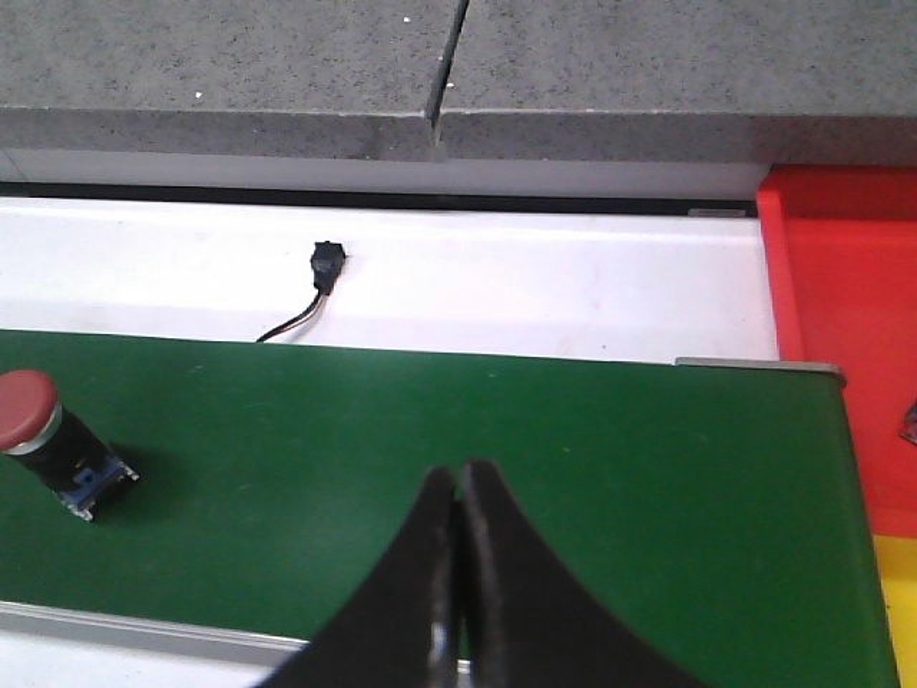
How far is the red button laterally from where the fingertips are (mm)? Maybe 176 mm left.
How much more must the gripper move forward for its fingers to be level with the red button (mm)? About 160 mm, forward only.
